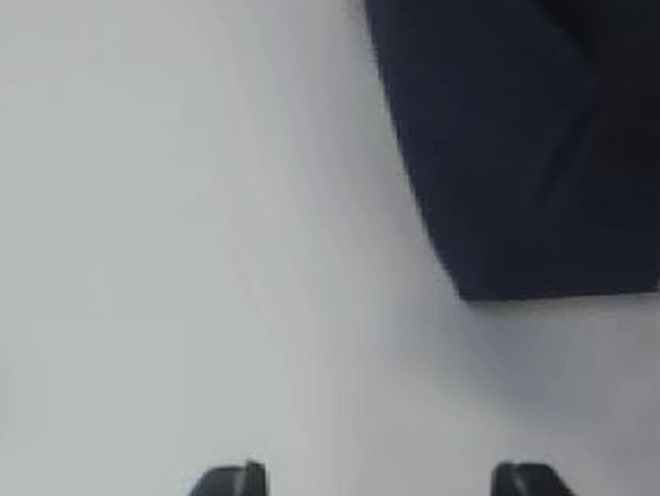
Work out how far the surface at [398, 307] is from the camera's viewpoint.
(A) 29 cm
(B) 41 cm
(C) 21 cm
-> B
Work out how far the surface at [478, 176] is from the camera's viewpoint.
(A) 8 cm
(B) 40 cm
(C) 18 cm
(D) 4 cm
-> B
Work out how far the surface at [589, 5] is from the camera's viewpoint.
(A) 68 cm
(B) 32 cm
-> B
Work out how far the surface at [566, 236] is from the camera's viewpoint.
(A) 39 cm
(B) 66 cm
-> A
Work out how far the surface at [580, 134] is from the camera's viewpoint.
(A) 35 cm
(B) 112 cm
(C) 63 cm
-> A
